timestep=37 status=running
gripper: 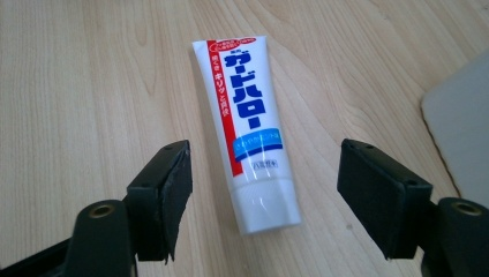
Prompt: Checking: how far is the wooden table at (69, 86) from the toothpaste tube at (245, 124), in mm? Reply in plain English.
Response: Estimated: 141 mm.

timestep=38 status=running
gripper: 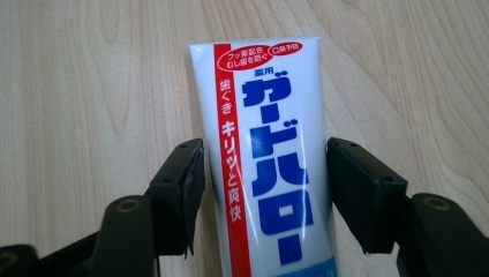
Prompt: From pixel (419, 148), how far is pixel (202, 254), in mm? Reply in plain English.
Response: approx 113 mm

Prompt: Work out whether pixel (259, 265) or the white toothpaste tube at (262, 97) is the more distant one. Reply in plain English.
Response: The white toothpaste tube at (262, 97) is further away.

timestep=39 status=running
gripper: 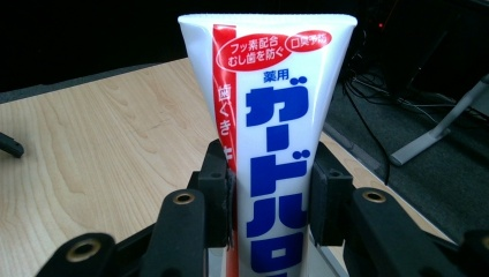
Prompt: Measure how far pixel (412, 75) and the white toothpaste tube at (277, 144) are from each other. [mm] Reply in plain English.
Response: I get 1676 mm.

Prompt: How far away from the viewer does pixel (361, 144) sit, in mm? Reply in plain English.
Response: 1288 mm or so.

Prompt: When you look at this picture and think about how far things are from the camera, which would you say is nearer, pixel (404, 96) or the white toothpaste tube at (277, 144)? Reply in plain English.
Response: The white toothpaste tube at (277, 144) sits closer.

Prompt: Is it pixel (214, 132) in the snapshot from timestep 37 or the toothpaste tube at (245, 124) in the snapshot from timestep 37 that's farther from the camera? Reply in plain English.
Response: Probably pixel (214, 132) in the snapshot from timestep 37.

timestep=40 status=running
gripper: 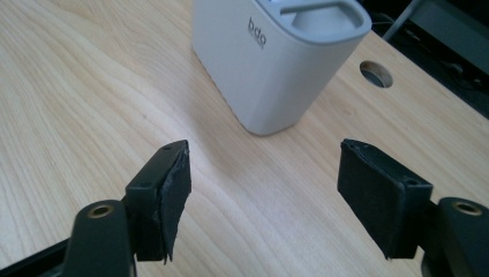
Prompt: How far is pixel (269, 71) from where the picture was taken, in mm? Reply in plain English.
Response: Depth: 170 mm.

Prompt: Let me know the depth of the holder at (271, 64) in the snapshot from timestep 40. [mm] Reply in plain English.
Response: 165 mm.

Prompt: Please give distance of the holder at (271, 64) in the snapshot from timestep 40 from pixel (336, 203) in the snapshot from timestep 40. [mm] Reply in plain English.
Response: About 136 mm apart.

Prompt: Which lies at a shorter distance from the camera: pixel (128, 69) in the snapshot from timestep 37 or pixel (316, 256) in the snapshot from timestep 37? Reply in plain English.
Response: Pixel (316, 256) in the snapshot from timestep 37, by the look of it.

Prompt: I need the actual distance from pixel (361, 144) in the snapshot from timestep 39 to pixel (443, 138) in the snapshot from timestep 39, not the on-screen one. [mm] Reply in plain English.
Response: Somewhere around 508 mm.

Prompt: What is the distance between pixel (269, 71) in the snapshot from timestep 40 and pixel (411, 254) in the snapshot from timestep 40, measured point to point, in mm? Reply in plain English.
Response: approx 130 mm

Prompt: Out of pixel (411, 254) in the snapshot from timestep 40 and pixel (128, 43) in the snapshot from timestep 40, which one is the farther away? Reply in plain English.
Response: Pixel (128, 43) in the snapshot from timestep 40 lies farther out.

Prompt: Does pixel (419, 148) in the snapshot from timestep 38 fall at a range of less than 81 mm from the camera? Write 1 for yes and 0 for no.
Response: 0

